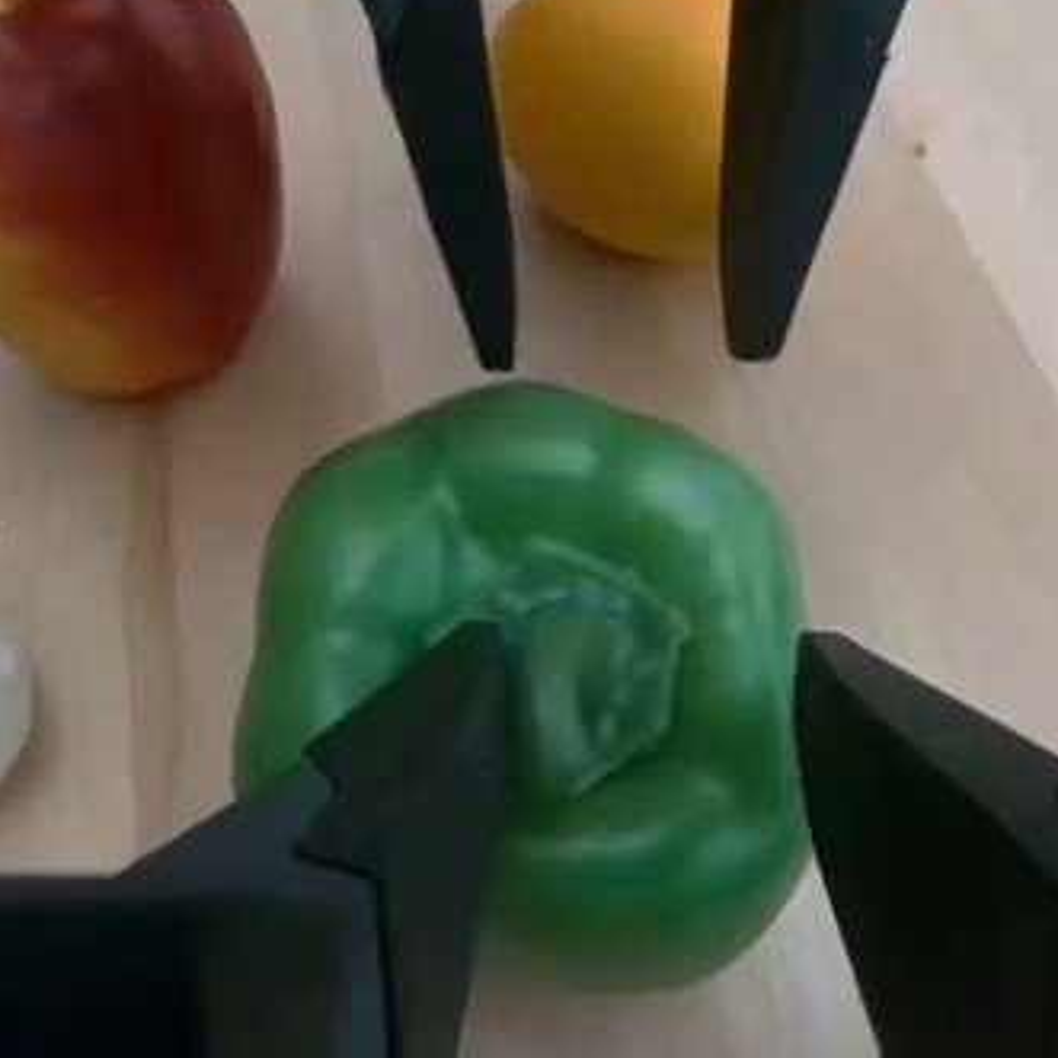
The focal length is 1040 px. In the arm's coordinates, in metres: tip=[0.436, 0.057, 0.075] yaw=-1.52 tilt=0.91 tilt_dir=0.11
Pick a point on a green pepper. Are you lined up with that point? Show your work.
Green pepper: at (538, 513)
Going straight down, the gripper lands at: (662, 682)
Offset right in the image ≈ -0.013 m
Offset up in the image ≈ 0.020 m
Image right, in the arm's axes = (cos(yaw), sin(yaw)) = (cos(-1.52), sin(-1.52)) = (0.051, -0.999)
Image up, in the arm's axes = (-sin(yaw), cos(yaw)) = (0.999, 0.051)
Move = offset right × image right + offset up × image up = -0.013 × (0.051, -0.999) + 0.020 × (0.999, 0.051) = (0.019, 0.014) m
Goal = tip + move = (0.436, 0.057) + (0.019, 0.014) = (0.455, 0.071) m
Distance to move = √(0.019² + 0.014²) = 0.024 m
Lined up (within 0.02 m)? 0.024 ≥ 0.02, so no
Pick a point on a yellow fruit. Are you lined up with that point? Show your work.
Yellow fruit: at (608, 39)
Going straight down, the gripper lands at: (662, 682)
Offset right in the image ≈ -0.004 m
Offset up in the image ≈ 0.141 m
Image right, in the arm's axes = (cos(yaw), sin(yaw)) = (cos(-1.52), sin(-1.52)) = (0.051, -0.999)
Image up, in the arm's axes = (-sin(yaw), cos(yaw)) = (0.999, 0.051)
Move = offset right × image right + offset up × image up = -0.004 × (0.051, -0.999) + 0.141 × (0.999, 0.051) = (0.141, 0.011) m
Goal = tip + move = (0.436, 0.057) + (0.141, 0.011) = (0.577, 0.068) m
Distance to move = √(0.141² + 0.011²) = 0.141 m
Lined up (within 0.02 m)? 0.141 ≥ 0.02, so no
